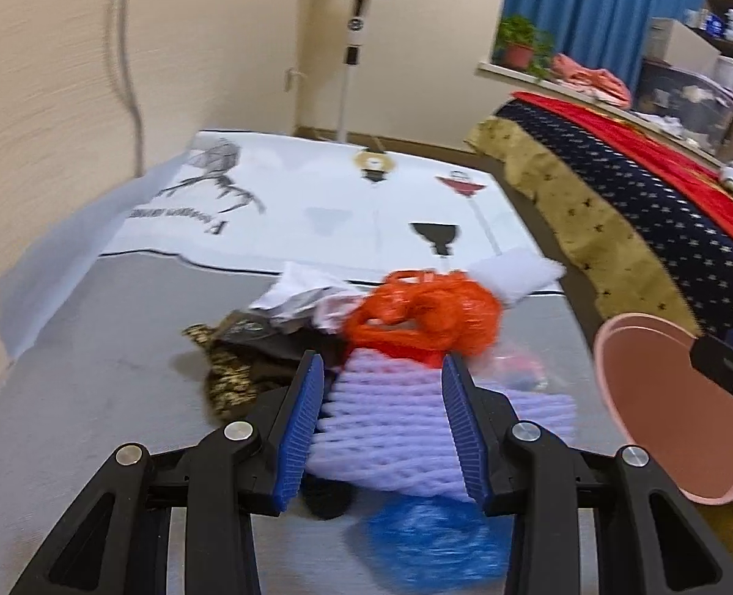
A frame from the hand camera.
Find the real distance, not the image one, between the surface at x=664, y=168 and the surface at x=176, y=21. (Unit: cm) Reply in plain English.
That's roughly 79.4 centimetres.
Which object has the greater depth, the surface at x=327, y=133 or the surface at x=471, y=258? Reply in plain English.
The surface at x=327, y=133 lies farther out.
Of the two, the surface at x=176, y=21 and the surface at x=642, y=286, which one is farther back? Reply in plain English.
The more distant is the surface at x=642, y=286.
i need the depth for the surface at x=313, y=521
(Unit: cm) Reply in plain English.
Looks like 17.4 centimetres.
